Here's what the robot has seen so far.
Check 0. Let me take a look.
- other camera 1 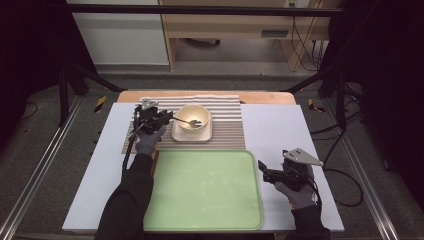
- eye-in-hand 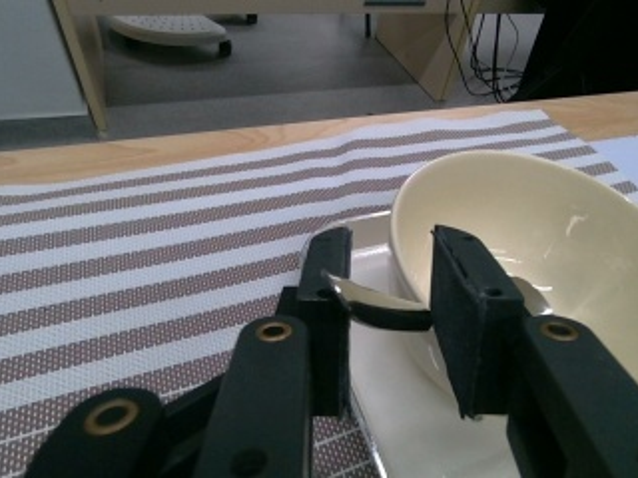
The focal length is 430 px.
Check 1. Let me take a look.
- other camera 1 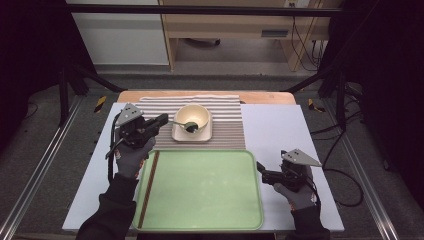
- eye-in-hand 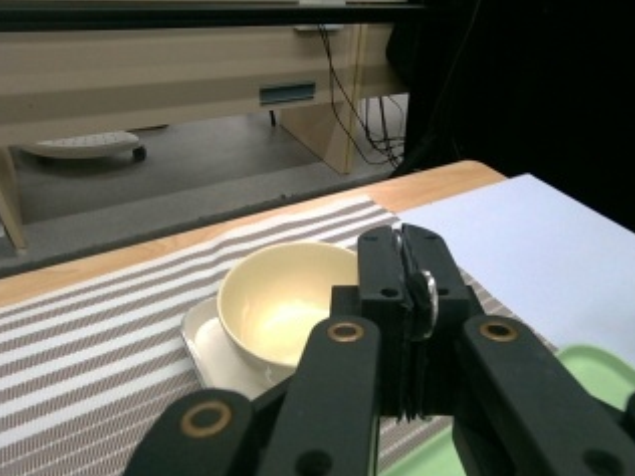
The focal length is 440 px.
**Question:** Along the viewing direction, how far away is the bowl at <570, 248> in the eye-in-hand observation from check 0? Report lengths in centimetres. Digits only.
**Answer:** 19.9

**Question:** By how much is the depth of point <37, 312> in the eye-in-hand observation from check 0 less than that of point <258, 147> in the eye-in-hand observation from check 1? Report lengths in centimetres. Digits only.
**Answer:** 177.4

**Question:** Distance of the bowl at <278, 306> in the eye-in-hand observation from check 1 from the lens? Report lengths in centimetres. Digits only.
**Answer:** 35.3

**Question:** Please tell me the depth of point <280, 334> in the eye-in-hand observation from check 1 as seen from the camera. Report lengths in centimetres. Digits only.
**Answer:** 35.6

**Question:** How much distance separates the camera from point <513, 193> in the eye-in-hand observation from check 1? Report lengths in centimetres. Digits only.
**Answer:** 57.8

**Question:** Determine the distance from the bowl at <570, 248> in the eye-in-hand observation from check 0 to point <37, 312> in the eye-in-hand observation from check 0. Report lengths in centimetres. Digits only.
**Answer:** 24.6

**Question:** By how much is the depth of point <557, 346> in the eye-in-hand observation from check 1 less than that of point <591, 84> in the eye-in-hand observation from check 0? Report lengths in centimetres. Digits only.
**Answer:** 87.1

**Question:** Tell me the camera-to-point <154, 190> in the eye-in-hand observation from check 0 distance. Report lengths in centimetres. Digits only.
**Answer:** 25.9

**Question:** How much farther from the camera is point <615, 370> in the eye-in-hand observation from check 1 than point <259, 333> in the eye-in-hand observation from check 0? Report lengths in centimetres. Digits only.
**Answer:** 26.7

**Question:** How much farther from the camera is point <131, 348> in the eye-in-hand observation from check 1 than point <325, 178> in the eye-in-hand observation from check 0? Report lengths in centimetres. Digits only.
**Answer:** 6.5

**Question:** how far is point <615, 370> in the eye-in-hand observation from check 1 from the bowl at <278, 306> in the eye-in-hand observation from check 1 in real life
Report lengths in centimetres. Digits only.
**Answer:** 28.2

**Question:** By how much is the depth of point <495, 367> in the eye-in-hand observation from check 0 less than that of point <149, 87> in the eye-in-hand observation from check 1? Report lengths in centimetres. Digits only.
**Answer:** 123.6

